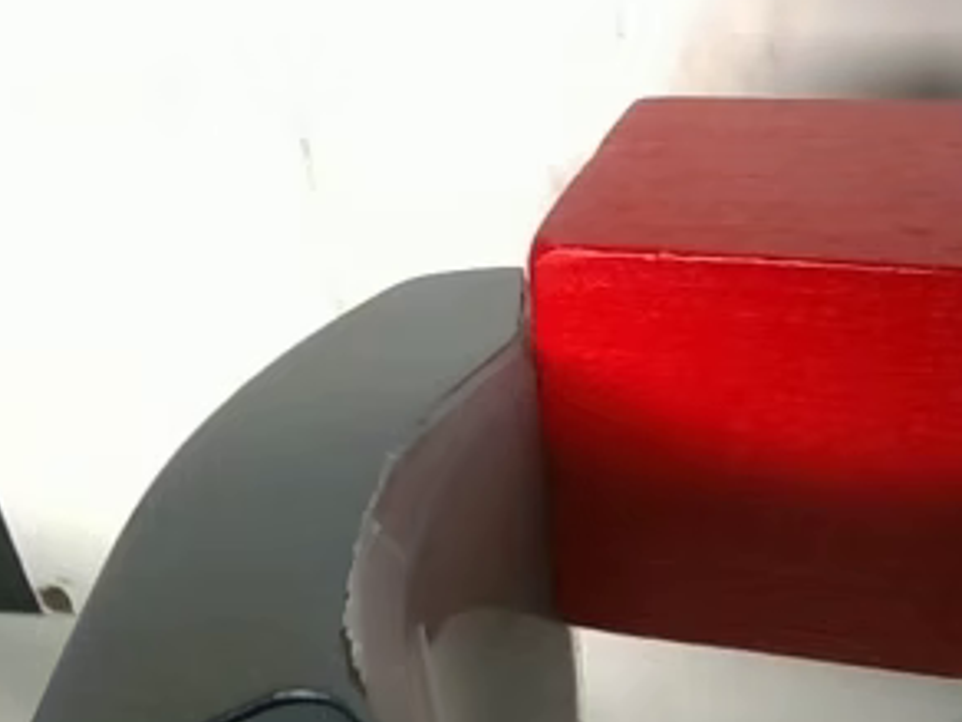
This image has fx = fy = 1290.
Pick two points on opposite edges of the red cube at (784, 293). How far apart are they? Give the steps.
Real span ≈ 5.5 cm
Endpoints: (777, 650), (789, 100)
Apparent span = √((789 − 777)² + (650 − 100)²) = 550 px
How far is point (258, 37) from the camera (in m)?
0.219
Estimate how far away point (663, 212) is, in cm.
10.9
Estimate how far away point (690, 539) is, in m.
0.112
